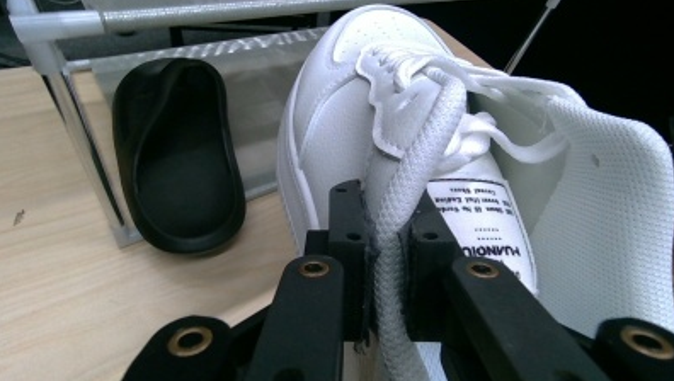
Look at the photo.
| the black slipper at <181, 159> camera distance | 34 cm |
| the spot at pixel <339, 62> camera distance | 17 cm |
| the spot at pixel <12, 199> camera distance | 32 cm |
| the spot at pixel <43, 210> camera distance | 32 cm |
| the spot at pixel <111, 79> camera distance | 44 cm |
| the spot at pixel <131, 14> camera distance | 19 cm |
